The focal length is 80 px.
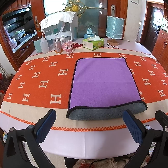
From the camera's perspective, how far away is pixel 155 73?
0.35 meters

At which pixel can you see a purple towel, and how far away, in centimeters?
(104, 84), 32.4 centimeters

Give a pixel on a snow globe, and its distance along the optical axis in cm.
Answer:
(89,32), 56.7 cm

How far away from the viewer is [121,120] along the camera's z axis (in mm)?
230

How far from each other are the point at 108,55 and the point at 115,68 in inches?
5.34

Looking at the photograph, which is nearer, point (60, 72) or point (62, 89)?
point (62, 89)

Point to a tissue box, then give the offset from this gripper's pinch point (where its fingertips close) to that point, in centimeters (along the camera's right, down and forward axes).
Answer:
[93,43], offset (4.7, -30.6, 33.8)

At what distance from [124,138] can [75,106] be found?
197 millimetres

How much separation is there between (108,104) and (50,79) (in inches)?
11.35

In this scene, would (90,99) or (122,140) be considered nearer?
(122,140)

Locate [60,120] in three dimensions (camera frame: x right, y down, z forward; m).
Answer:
(-0.084, 0.126, 0.246)

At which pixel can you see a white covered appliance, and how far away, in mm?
[59,27], 528 mm

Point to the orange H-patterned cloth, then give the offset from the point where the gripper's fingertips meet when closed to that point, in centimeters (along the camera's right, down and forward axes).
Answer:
(40, 77), offset (-24.8, -7.8, 25.9)

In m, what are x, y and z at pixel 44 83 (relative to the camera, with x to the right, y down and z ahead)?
(-0.195, -0.003, 0.357)

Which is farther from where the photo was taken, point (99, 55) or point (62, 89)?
point (99, 55)

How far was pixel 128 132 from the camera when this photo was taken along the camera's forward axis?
0.20 metres

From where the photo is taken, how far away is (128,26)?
55.5 cm

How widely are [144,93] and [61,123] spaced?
14.50 inches

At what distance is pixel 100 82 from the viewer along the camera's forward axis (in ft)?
1.09

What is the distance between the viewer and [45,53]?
554mm

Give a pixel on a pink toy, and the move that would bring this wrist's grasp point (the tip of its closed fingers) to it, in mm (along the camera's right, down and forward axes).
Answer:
[67,47], offset (-113, -276, 334)

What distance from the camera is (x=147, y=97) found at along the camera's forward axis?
26.8 centimetres

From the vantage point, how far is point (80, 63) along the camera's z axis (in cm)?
41.5
